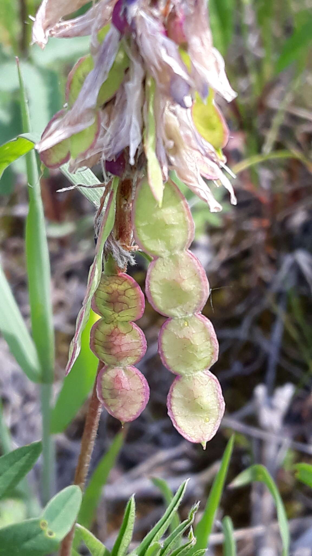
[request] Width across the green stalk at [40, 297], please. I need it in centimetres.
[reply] 0.3cm.
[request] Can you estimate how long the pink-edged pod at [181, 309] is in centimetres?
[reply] 2.6cm.
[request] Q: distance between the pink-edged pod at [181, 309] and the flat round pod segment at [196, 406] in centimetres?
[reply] 1.0cm.
